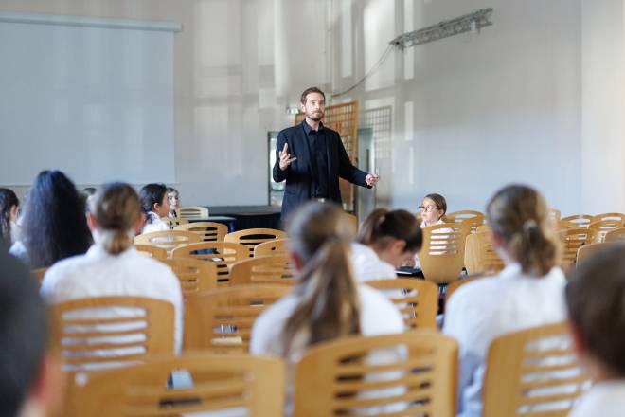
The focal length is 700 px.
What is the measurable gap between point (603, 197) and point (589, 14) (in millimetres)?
2076

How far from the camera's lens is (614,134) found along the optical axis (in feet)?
25.3

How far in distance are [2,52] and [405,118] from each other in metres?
6.45

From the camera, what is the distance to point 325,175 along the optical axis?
16.9 ft

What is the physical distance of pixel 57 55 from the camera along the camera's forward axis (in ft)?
36.8

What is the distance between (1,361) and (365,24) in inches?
496

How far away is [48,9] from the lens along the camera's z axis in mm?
11195

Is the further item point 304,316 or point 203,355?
point 304,316

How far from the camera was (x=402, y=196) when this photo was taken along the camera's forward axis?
11.8m

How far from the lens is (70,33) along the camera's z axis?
1130 cm

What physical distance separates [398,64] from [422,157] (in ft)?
5.60

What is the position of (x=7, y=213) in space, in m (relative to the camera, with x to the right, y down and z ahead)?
(-1.80, 0.03, 4.13)

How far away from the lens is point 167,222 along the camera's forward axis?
681 cm

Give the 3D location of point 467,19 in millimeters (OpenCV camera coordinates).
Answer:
(2158, -2634, 9758)

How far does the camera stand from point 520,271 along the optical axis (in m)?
2.05

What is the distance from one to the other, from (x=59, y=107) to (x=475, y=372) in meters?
10.5

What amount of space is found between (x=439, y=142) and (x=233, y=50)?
14.0ft

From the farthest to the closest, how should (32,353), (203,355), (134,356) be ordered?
(134,356)
(203,355)
(32,353)

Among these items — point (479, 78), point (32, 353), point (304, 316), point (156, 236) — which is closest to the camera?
point (32, 353)

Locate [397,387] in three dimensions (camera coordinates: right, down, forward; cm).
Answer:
(19, 41, 160)

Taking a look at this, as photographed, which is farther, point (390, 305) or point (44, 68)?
point (44, 68)

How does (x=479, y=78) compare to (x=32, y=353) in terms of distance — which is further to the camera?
(x=479, y=78)

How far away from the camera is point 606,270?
987 mm
